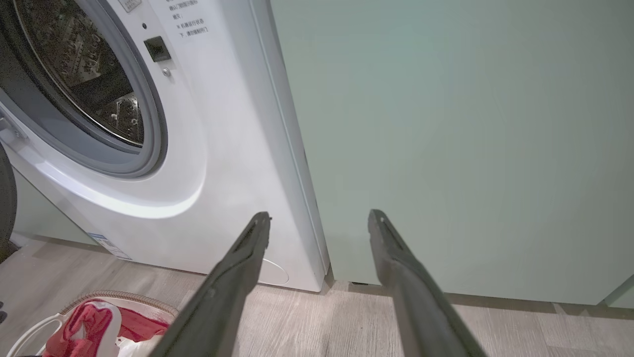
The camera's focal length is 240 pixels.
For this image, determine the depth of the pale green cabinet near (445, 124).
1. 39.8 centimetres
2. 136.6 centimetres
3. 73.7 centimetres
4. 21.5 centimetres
4
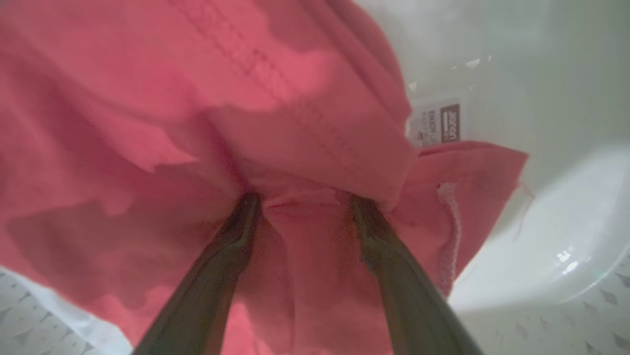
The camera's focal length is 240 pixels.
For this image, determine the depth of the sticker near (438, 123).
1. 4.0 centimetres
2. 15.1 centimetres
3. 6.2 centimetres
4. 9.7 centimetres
4
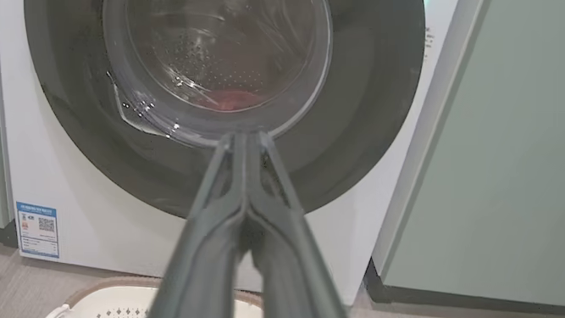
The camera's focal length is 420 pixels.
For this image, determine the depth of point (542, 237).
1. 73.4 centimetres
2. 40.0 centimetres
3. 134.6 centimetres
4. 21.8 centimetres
1
